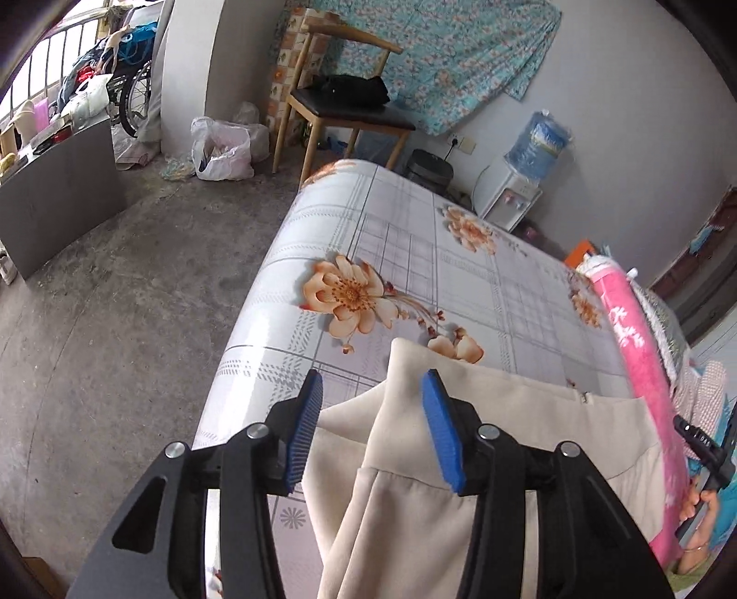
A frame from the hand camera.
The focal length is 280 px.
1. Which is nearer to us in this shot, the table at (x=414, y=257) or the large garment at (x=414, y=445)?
The large garment, by the look of it.
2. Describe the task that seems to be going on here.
Someone seems to be using hand-held grippers to handle or fold a beige piece of clothing or fabric on a table.
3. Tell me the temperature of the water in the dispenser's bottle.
I can't tell the water's temperature from a photo.
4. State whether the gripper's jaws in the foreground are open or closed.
The gripper's jaws are open.
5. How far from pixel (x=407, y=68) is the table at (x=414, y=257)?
Around 1444 mm.
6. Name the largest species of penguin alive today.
The emperor penguin is the largest living penguin species.
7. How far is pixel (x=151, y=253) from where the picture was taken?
707 mm.
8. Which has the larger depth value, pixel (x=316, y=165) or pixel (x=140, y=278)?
Pixel (x=316, y=165) is deeper.
